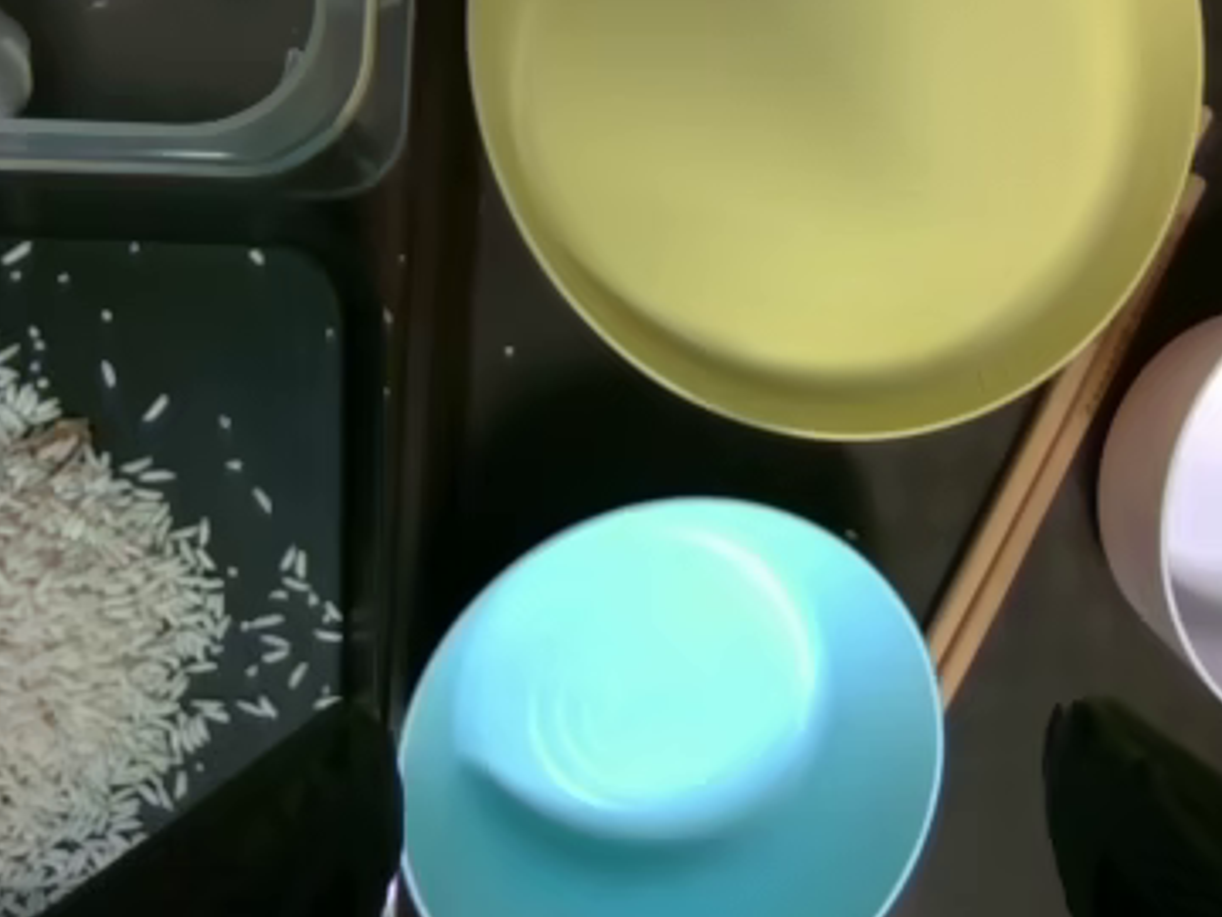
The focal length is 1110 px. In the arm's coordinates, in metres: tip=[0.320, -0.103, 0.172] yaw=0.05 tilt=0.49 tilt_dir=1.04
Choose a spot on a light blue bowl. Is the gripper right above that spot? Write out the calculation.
Light blue bowl: at (673, 755)
Where the gripper would land: (505, 468)
Offset right in the picture ≈ 0.041 m
Offset up in the picture ≈ -0.075 m
Picture right, in the arm's axes = (cos(yaw), sin(yaw)) = (cos(0.05), sin(0.05)) = (0.999, 0.050)
Picture up, in the arm's axes = (-sin(yaw), cos(yaw)) = (-0.050, 0.999)
Move = offset right · picture right + offset up · picture up = 0.041 · (0.999, 0.050) + (-0.075) · (-0.050, 0.999) = (0.045, -0.073) m
New position = tip + move = (0.320, -0.103) + (0.045, -0.073) = (0.365, -0.176) m
Length of the move = √(0.045² + (-0.073)²) = 0.086 m
Lined up (within 0.02 m)? 0.086 ≥ 0.02, so no
